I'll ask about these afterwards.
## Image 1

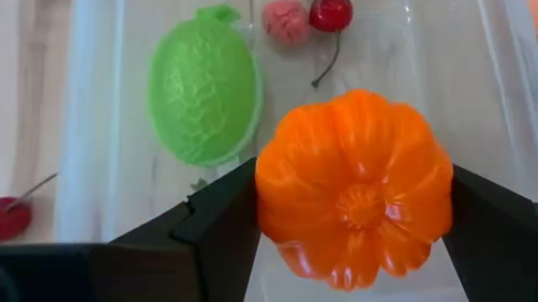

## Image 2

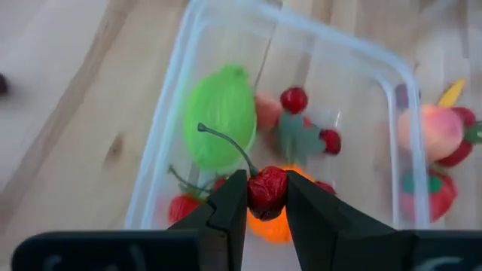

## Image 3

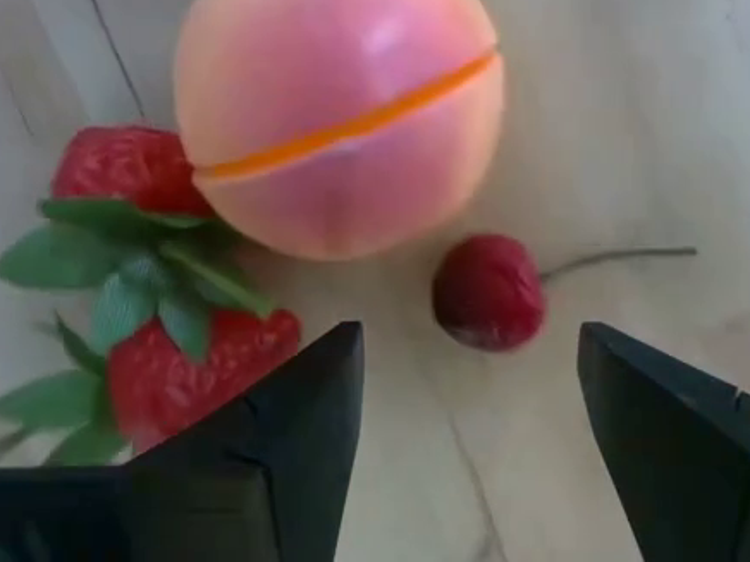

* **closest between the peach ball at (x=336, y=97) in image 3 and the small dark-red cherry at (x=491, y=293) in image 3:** the peach ball
